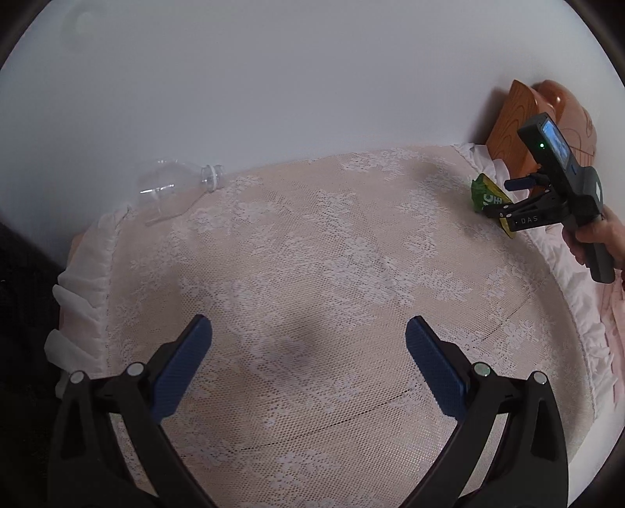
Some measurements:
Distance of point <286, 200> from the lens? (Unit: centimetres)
The camera is 26.8 cm from point <286, 200>.

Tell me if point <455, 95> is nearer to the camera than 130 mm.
No

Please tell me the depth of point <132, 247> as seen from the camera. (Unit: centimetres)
Depth: 22.8 cm.

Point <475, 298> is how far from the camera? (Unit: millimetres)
The depth is 207 mm.

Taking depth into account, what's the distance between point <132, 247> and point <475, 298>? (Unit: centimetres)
Around 38.8 cm, point to point.

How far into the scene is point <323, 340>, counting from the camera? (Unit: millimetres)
Roughly 188 mm from the viewpoint.

